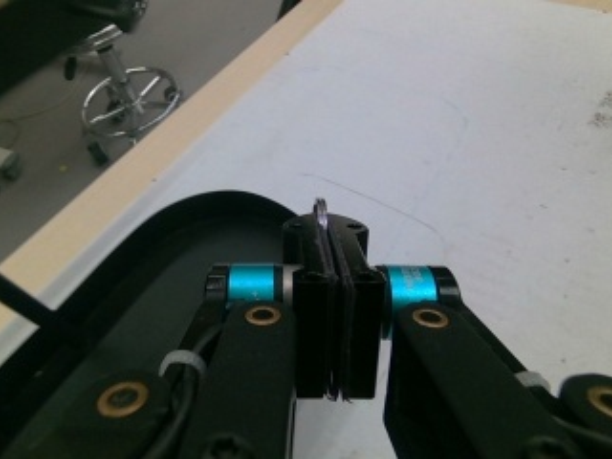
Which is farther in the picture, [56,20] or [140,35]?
[140,35]

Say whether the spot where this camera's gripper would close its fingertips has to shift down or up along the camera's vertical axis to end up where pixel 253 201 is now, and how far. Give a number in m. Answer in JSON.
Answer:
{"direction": "up", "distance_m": 0.026}

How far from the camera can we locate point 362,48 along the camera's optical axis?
0.431 meters

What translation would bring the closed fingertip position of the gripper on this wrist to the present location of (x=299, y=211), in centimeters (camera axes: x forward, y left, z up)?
(20.7, 0.9, 2.0)

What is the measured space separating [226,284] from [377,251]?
0.220 m

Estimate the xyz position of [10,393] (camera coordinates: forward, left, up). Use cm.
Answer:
(24.0, 18.1, -10.0)

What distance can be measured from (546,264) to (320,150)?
18.7cm

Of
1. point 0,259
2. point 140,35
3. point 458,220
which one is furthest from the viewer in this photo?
point 140,35

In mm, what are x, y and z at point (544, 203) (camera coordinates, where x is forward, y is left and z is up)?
(308, -171, 19)

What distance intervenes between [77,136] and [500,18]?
4.499 feet

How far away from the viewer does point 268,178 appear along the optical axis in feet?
1.118

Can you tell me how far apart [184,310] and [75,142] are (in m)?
1.342

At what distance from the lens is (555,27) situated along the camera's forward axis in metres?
0.422

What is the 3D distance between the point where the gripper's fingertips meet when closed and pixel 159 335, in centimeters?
19.8

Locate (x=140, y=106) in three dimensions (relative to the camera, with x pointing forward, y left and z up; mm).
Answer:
(1258, 517, 386)

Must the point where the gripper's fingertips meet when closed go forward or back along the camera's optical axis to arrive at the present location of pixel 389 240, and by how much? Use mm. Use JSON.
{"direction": "forward", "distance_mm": 187}

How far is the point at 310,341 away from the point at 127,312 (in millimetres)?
237

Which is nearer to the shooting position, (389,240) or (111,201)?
(389,240)

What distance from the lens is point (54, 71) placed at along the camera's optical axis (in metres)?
1.618

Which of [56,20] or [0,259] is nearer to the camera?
[56,20]

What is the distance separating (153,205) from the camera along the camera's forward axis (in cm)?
33.4

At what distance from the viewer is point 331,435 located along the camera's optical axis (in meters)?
0.231

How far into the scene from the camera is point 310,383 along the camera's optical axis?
0.083m

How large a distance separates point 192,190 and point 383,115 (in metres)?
0.180

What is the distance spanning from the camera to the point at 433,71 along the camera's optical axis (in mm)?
400

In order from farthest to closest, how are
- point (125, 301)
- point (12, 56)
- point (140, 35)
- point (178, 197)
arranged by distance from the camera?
point (140, 35) → point (178, 197) → point (125, 301) → point (12, 56)

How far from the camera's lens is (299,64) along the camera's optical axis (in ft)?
1.393
